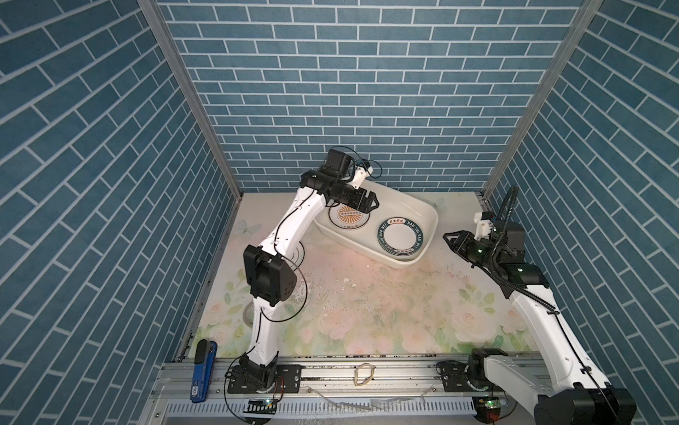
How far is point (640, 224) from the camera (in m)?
0.602
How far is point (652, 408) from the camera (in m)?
0.582
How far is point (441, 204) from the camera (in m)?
1.208
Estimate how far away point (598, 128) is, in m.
0.708
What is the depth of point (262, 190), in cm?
126.9
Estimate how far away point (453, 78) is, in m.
0.874
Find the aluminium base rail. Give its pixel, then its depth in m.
(171, 378), 0.763 m
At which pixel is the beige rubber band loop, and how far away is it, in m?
(356, 369), 0.780 m
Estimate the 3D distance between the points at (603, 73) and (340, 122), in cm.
77.6
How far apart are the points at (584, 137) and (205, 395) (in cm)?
128.9
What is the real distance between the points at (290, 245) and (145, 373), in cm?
58.5
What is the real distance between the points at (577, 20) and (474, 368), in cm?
100.6
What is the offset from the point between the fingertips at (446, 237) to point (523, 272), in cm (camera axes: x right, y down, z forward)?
7.0, 5.3, -25.0
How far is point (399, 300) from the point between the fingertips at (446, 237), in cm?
28.4
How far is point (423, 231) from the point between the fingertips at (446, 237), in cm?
28.9
